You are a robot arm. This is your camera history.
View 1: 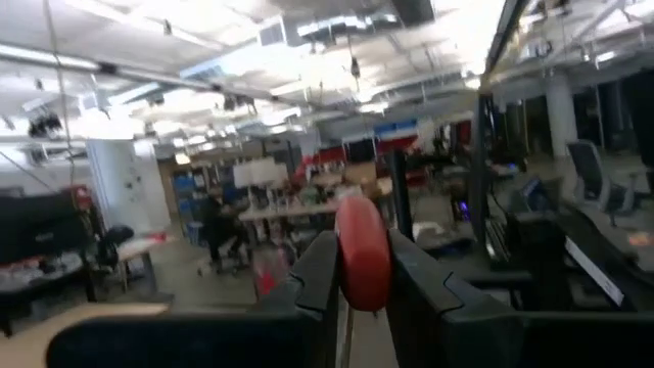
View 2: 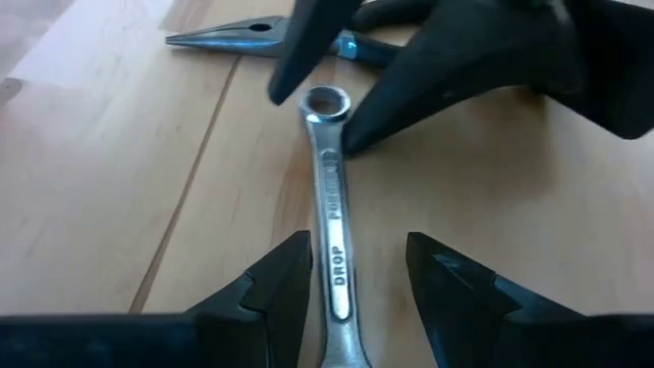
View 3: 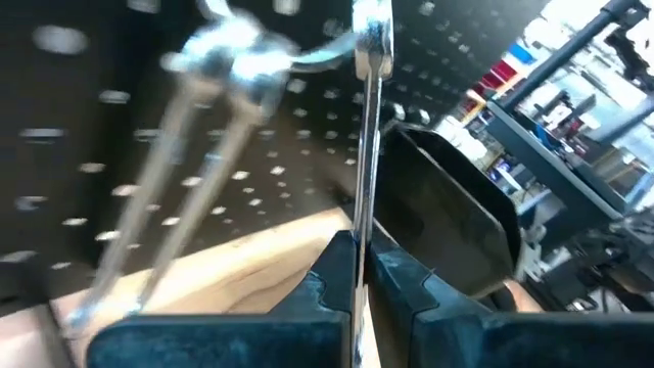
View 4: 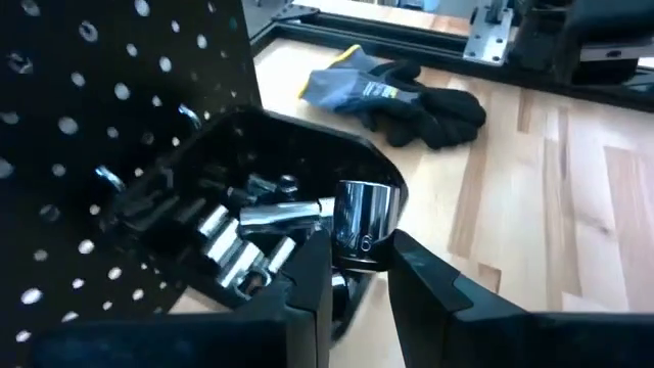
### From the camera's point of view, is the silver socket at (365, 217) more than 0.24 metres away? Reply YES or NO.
NO

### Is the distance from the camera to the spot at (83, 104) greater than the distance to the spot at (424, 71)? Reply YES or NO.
NO

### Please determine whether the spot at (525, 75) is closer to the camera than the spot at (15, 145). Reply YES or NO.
NO

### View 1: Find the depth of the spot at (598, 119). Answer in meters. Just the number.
4.51

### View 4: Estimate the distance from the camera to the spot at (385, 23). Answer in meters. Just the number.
0.51

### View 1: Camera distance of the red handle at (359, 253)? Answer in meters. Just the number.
0.08

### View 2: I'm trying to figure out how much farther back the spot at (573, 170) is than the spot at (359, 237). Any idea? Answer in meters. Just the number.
0.02

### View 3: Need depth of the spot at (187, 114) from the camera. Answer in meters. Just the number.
0.11

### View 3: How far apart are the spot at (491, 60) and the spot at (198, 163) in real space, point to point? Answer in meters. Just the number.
0.24

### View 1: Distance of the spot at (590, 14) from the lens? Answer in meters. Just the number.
4.15

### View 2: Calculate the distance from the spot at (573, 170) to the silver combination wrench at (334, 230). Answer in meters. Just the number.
0.10

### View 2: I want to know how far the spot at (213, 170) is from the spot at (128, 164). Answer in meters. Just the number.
0.03

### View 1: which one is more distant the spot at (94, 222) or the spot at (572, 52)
spot at (572, 52)

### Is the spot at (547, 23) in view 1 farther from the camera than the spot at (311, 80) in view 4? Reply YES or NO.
YES

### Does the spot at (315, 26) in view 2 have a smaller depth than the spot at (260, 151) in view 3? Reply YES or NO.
YES

